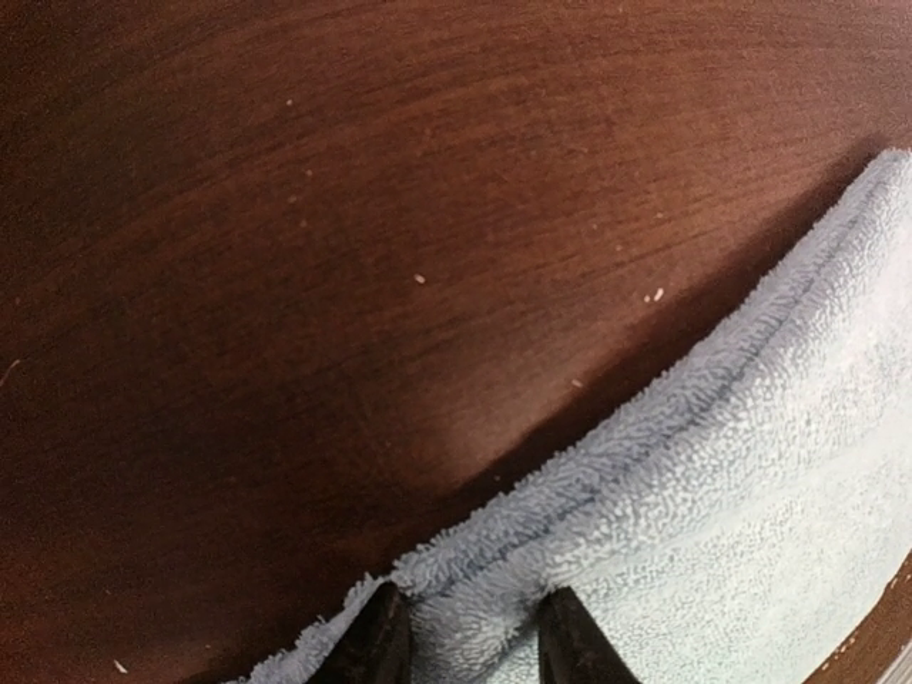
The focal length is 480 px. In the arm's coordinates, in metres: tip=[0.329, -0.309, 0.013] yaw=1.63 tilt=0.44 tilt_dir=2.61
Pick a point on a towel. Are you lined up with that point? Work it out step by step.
Towel: pixel (713, 485)
Spot straight below the gripper: (473, 604)
Error right in the picture ≈ 0.058 m
Error up in the picture ≈ 0.022 m
Picture right, in the arm's axes = (cos(yaw), sin(yaw)) = (cos(1.63), sin(1.63)) = (-0.059, 0.998)
Picture up, in the arm's axes = (-sin(yaw), cos(yaw)) = (-0.998, -0.059)
Move = error right × picture right + error up × picture up = 0.058 × (-0.059, 0.998) + 0.022 × (-0.998, -0.059) = (-0.025, 0.057) m
New position = tip + move = (0.329, -0.309) + (-0.025, 0.057) = (0.304, -0.252) m
Distance to move = √((-0.025)² + 0.057²) = 0.062 m
Lined up (within 0.02 m)? 0.062 ≥ 0.02, so no
